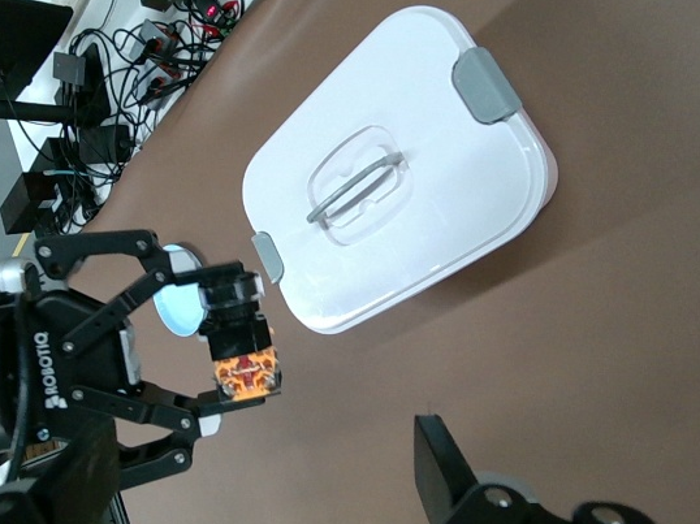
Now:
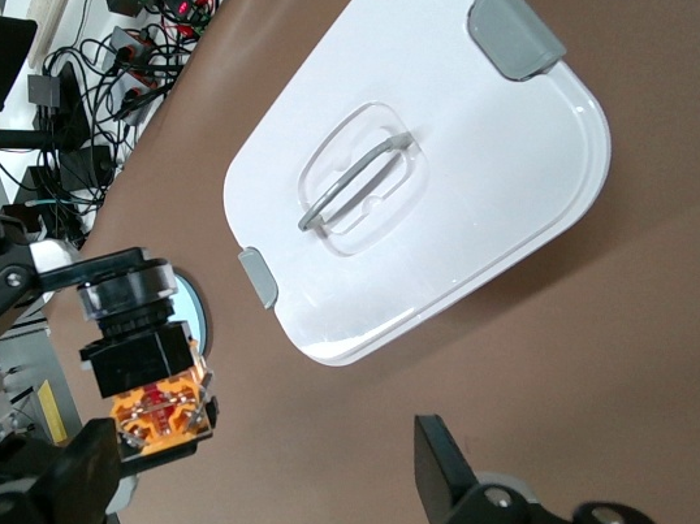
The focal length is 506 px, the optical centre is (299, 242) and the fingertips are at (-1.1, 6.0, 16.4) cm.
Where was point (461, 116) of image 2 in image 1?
[441, 145]
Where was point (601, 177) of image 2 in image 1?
[540, 200]
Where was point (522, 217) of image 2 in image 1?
[480, 226]
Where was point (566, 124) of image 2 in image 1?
[516, 159]
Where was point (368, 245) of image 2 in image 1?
[362, 238]
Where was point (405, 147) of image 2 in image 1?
[396, 163]
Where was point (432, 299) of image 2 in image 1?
[409, 284]
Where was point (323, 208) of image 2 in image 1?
[328, 206]
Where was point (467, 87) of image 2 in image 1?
[448, 124]
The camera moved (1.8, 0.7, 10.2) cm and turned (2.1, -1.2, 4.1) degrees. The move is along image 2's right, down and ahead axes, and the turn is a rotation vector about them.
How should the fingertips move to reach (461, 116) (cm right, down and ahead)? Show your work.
In image 1: (441, 145)
Lens distortion: small
Without the rotation = (441, 145) rotated by (-2.1, 1.2, -4.1) degrees = (445, 153)
Parallax in y = 153 - 116 = 37 px
Pixels from centre = 153 - 242 = -89 px
Depth = (focal length * move down - pixels from centre * move ahead) / parallax = (506 * 0.7 - (-89) * 10.2) / 37 = (354.2 - (-907.8)) / 37 = 1262 / 37 = 34.1 cm
Right of the camera = (x - centre x) * depth / focal length = (461 - 299) * 34.1 / 506 = 10.9 cm
Down from the camera = (y - centre y) * depth / focal length = (116 - 242) * 34.1 / 506 = -8.5 cm
Offset = (right, down, depth) - fingertips = (10.9, -8.5, 34.1) - (-1.1, 6.0, 16.4) = (12.0, -14.5, 17.7) cm
Between the fingers? no
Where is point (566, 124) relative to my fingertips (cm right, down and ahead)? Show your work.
In image 1: (516, 159)
Lens distortion: small
Without the rotation = (516, 159) rotated by (-2.1, 1.2, -4.1) degrees = (521, 162)
Parallax in x = 521 - 566 = -45 px
Pixels from centre = 521 - 299 = 222 px
Depth = (focal length * move right - pixels from centre * move ahead) / parallax = (506 * 1.8 - 222 * 10.2) / (-45) = (910.8 - 2264.4) / (-45) = -1353.6 / (-45) = 30.1 cm
Right of the camera: about 16.1 cm
Down from the camera: about -7.1 cm
Offset = (right, down, depth) - fingertips = (16.1, -7.1, 30.1) - (-1.1, 6.0, 16.4) = (17.2, -13.1, 13.7) cm
Between the fingers? no
